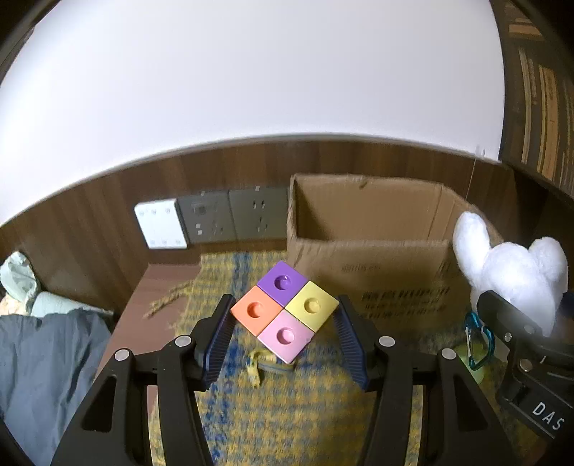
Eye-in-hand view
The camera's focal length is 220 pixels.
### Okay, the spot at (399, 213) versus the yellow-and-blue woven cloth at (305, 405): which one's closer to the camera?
The yellow-and-blue woven cloth at (305, 405) sits closer.

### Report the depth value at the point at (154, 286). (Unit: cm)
It's 35.2 cm away.

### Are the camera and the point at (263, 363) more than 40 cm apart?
no

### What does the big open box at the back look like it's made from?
Brown cardboard

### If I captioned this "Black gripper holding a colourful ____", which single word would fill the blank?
Cube

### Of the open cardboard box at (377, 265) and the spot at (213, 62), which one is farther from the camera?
It's the spot at (213, 62).

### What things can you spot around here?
I can see a multicoloured cube in a black gripper, an open brown box, a fluffy white item, a grey cloth and a yellow-and-blue woven surface.

